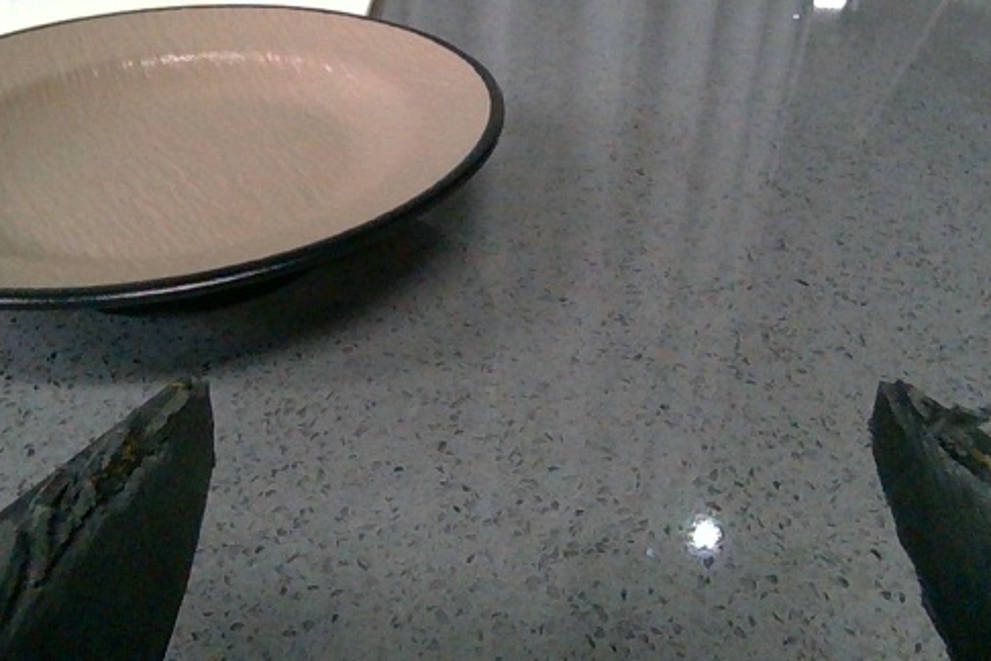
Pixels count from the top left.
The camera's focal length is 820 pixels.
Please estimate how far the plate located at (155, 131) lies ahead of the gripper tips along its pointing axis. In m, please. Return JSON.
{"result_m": 0.220}
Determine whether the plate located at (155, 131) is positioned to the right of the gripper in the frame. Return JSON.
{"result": false}
